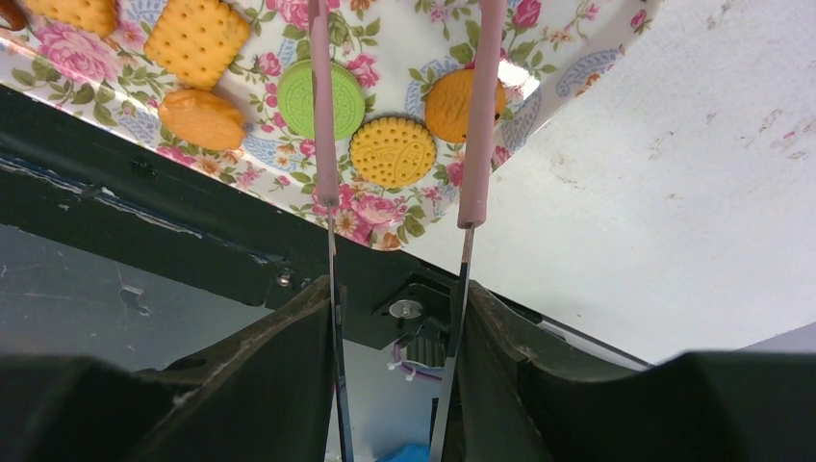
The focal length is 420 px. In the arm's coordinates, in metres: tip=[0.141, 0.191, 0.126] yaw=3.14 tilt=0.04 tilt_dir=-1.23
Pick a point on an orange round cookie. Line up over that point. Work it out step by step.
Orange round cookie: pixel (394, 151)
Spot straight below the gripper: (401, 114)
Offset right in the image ≈ -0.004 m
Offset up in the image ≈ -0.022 m
Image right, in the arm's axes = (cos(yaw), sin(yaw)) = (cos(3.14), sin(3.14)) = (-1.000, 0.002)
Image up, in the arm's axes = (-sin(yaw), cos(yaw)) = (-0.002, -1.000)
Move = offset right × image right + offset up × image up = -0.004 × (-1.000, 0.002) + (-0.022) × (-0.002, -1.000) = (0.004, 0.022) m
Target = tip + move = (0.141, 0.191) + (0.004, 0.022) = (0.145, 0.213) m
Length of the move = √(0.004² + 0.022²) = 0.022 m
Lined up to begin with (within 0.02 m)? 0.022 ≥ 0.02, so no
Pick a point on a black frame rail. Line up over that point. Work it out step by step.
Black frame rail: pixel (193, 241)
Spot straight below the gripper: (401, 114)
Offset right in the image ≈ -0.154 m
Offset up in the image ≈ -0.110 m
Image right, in the arm's axes = (cos(yaw), sin(yaw)) = (cos(3.14), sin(3.14)) = (-1.000, 0.002)
Image up, in the arm's axes = (-sin(yaw), cos(yaw)) = (-0.002, -1.000)
Move = offset right × image right + offset up × image up = -0.154 × (-1.000, 0.002) + (-0.110) × (-0.002, -1.000) = (0.154, 0.110) m
Target = tip + move = (0.141, 0.191) + (0.154, 0.110) = (0.295, 0.301) m
Length of the move = √(0.154² + 0.110²) = 0.189 m
Lined up to begin with (within 0.02 m)? 0.189 ≥ 0.02, so no
